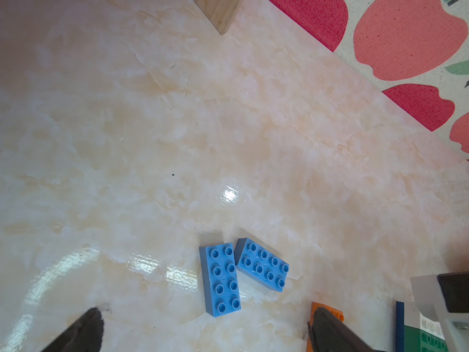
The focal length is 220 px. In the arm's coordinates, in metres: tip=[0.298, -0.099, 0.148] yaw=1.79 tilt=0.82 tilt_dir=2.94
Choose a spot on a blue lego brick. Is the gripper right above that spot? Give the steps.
Blue lego brick: at (223, 302)
Where the gripper would land: (154, 282)
Gap right in the picture: about 0.063 m
Gap up in the picture: about -0.018 m
Picture right, in the arm's axes = (cos(yaw), sin(yaw)) = (cos(1.79), sin(1.79)) = (-0.217, 0.976)
Picture up, in the arm's axes = (-sin(yaw), cos(yaw)) = (-0.976, -0.217)
Move = gap right * picture right + gap up * picture up = 0.063 * (-0.217, 0.976) + (-0.018) * (-0.976, -0.217) = (0.004, 0.065) m
Goal = tip + move = (0.298, -0.099) + (0.004, 0.065) = (0.302, -0.034) m
Length of the move = sqrt(0.004^2 + 0.065^2) = 0.065 m
Lined up (within 0.02 m)? 0.065 >= 0.02, so no
